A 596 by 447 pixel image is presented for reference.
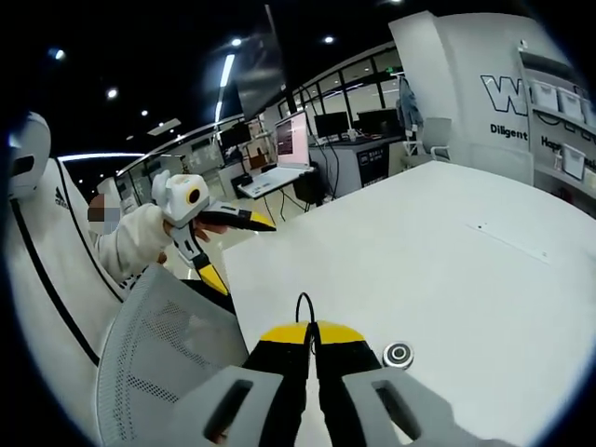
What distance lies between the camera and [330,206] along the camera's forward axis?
684mm

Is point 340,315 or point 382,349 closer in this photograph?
point 382,349

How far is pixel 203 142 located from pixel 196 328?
598.6 cm

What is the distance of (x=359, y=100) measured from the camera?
133.23 inches

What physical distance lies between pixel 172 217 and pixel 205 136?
5.937 meters

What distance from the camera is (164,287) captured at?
9.30 inches

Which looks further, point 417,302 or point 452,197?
point 452,197

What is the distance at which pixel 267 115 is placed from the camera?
5.036 m

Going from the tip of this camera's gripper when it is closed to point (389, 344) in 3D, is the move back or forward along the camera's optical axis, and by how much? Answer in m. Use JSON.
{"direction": "forward", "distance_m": 0.103}

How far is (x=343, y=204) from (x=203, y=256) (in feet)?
1.709

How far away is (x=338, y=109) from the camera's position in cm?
400.9

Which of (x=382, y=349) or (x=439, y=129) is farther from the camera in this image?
(x=439, y=129)

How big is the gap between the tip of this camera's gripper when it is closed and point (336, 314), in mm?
199

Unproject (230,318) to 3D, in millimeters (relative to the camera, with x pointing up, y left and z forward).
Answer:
(-175, 149, 331)

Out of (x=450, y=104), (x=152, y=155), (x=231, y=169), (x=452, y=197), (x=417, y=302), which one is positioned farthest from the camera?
(x=152, y=155)

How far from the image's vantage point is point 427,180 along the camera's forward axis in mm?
705

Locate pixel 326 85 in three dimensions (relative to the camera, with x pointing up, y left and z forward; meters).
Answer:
(3.484, -0.454, 3.859)

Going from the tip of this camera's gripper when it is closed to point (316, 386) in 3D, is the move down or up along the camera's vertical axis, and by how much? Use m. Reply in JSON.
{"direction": "down", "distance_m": 0.148}

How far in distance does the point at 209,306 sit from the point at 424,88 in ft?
9.090

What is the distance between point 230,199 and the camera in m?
3.917

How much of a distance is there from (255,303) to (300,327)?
0.309m

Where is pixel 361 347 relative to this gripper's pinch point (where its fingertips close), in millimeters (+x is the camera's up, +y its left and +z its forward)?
(11, -19, -55)

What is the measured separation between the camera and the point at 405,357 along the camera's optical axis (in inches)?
7.41

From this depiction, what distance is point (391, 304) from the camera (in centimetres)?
28.7

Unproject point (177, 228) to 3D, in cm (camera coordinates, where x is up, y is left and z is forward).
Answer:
(0.0, 20.0, 25.5)

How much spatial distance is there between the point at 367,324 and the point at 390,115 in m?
3.384

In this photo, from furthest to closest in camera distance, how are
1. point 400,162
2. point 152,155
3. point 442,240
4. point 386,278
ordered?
1. point 152,155
2. point 400,162
3. point 442,240
4. point 386,278
